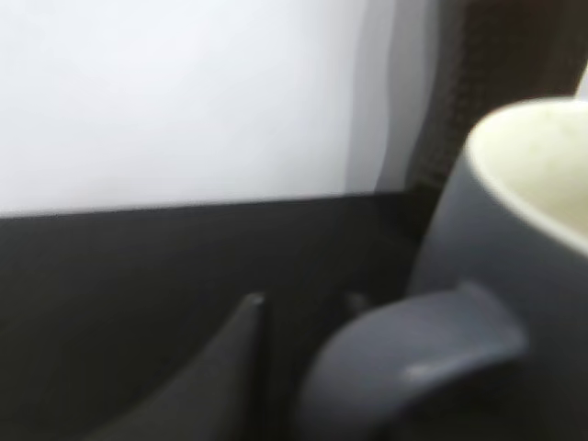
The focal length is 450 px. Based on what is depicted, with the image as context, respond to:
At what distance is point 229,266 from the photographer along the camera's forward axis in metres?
0.178

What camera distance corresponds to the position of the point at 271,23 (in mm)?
187

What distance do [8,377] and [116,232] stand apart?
7.4cm

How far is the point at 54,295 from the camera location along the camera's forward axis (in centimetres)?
16.4

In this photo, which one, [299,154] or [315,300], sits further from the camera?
[299,154]

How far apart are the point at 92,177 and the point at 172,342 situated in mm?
101

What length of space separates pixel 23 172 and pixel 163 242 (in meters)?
0.074

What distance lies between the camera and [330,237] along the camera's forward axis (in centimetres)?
19.5

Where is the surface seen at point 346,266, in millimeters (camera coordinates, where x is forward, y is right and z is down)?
(179, 21, 24)

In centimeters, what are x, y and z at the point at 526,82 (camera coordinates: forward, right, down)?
(15.5, 7.9, -4.2)

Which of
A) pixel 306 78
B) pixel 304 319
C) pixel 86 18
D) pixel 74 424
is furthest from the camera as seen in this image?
pixel 306 78

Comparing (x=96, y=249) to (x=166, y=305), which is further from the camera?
(x=96, y=249)

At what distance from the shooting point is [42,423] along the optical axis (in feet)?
0.402

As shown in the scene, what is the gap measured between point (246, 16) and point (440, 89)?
8.3 centimetres

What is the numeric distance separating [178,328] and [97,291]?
0.038m

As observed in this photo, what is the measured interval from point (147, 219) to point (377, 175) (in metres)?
0.114

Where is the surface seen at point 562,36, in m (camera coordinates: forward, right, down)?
(0.146, 0.086, -0.054)

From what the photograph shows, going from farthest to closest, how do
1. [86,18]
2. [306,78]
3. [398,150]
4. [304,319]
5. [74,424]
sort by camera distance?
[398,150] > [306,78] > [86,18] > [304,319] > [74,424]

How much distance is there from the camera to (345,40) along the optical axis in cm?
19.5

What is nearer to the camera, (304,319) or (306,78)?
(304,319)

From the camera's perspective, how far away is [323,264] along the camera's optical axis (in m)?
0.180

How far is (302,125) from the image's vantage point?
0.694ft

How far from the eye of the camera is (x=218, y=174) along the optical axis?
0.714 feet
